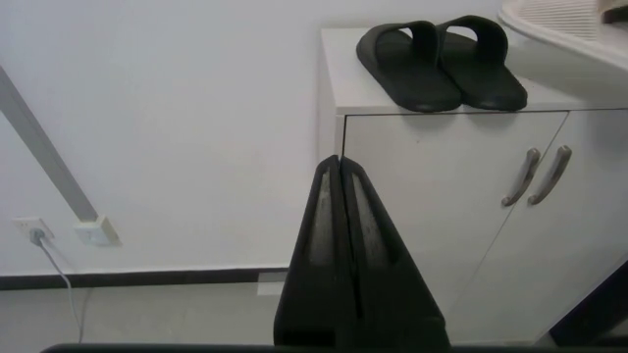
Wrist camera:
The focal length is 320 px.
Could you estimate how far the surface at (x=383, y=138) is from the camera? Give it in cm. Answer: 37.3 cm
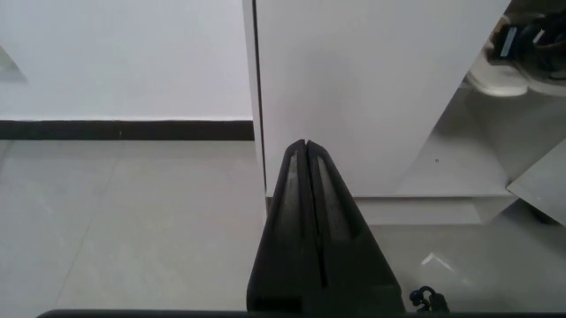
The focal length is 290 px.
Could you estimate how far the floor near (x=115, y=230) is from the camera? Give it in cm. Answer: 68.0 cm
